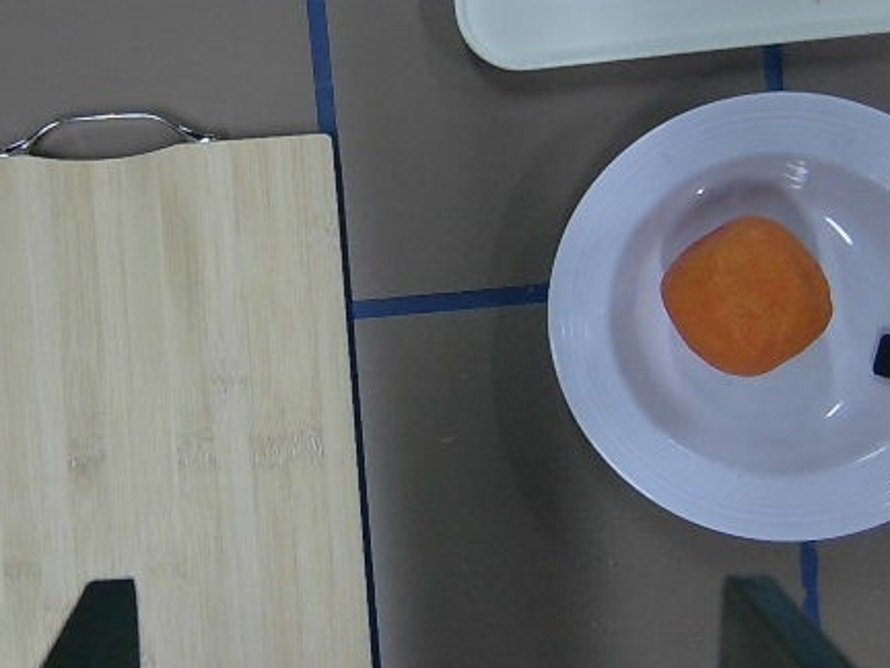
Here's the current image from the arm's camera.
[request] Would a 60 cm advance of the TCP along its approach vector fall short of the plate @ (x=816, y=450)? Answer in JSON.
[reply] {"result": false}
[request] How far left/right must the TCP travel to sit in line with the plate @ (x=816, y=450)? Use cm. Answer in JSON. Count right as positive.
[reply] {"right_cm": 23.3}
